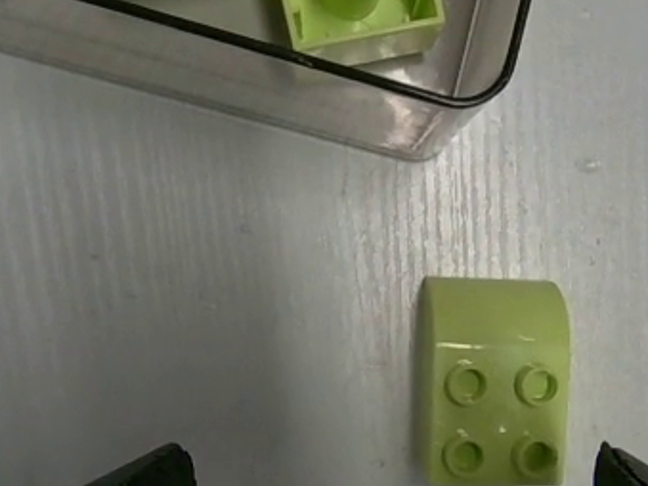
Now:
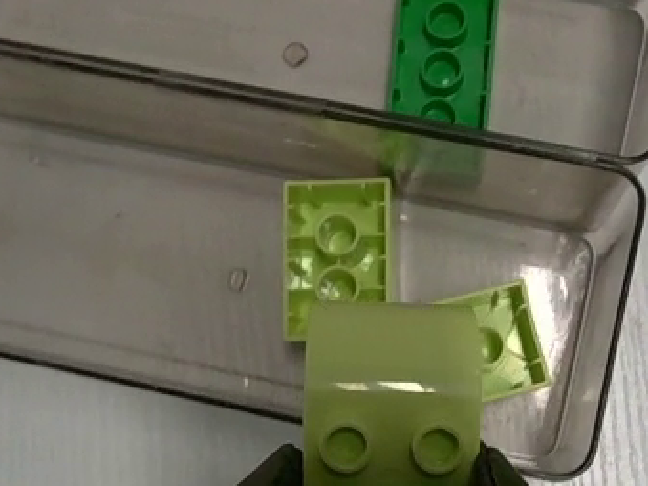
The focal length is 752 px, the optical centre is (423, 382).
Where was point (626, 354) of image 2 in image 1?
[538, 19]
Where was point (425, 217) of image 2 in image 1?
out of view
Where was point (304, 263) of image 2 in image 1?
out of view
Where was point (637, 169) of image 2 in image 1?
out of view
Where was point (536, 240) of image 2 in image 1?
out of view
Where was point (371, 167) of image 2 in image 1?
out of view
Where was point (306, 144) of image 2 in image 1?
out of view
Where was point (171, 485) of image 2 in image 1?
out of view
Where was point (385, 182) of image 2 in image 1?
out of view
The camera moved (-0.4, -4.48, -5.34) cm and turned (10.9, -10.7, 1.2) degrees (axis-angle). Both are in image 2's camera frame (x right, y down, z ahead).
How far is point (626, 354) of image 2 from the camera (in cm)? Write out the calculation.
In image 1: (538, 19)
Lens distortion: small
Corrected for the turn = (538, 19) rotated by (-10.9, 10.7, -1.2) degrees = (668, 167)
Shift in y = 167 - 354 = -187 px
Pixels from centre = 167 - 382 = -215 px
Depth = (focal length * move down - pixels from centre * move ahead) / shift = (752 * (-4.48) - (-215) * (-5.34)) / (-187) = (-3368.96 - 1148.1) / (-187) = -4517.06 / (-187) = 24.2 cm
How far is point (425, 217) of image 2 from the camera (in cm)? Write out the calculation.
In image 1: out of view, so can't triangulate
Estimated depth ≈ 24.3 cm
